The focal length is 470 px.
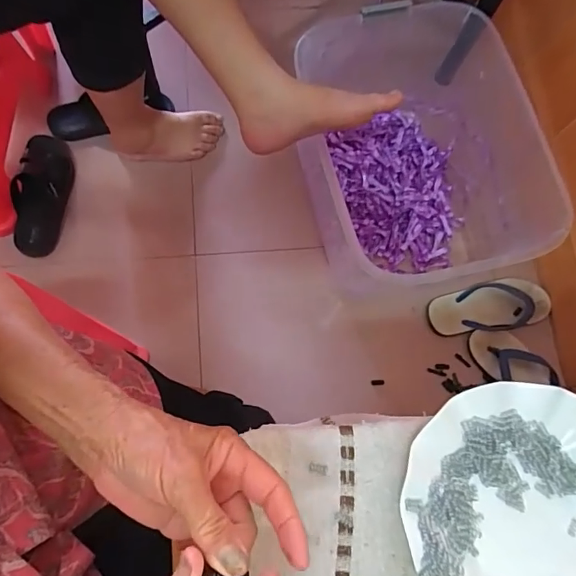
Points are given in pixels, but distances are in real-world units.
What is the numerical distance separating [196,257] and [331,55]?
1.972ft

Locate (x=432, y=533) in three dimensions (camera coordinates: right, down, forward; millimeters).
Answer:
(102, 176, 343)

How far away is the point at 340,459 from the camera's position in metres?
0.372

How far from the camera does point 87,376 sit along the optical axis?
0.986 ft

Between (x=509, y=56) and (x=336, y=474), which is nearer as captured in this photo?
(x=336, y=474)

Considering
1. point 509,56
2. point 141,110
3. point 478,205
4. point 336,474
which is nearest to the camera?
point 336,474

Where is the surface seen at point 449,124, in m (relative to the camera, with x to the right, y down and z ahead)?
(0.344, -0.356, 1.054)

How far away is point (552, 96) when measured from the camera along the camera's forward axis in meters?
0.918

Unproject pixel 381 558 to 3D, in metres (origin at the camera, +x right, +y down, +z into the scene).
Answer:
(0.068, 0.203, 0.357)

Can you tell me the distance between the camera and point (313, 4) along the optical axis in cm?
109.1

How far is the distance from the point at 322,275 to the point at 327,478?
0.602 metres

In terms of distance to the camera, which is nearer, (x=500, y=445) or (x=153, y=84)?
(x=500, y=445)

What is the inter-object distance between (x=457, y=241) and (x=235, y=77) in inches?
23.65

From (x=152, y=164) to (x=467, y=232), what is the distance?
2.176 feet

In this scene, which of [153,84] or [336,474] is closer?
[336,474]

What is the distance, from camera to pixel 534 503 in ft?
1.230

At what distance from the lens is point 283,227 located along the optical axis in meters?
1.063

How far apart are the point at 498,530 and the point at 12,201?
0.894 m

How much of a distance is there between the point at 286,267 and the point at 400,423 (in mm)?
582

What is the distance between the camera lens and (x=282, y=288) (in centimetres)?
94.3

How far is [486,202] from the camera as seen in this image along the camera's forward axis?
3.229ft

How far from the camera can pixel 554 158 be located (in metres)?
0.886

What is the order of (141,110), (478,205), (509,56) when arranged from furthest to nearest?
1. (478,205)
2. (509,56)
3. (141,110)
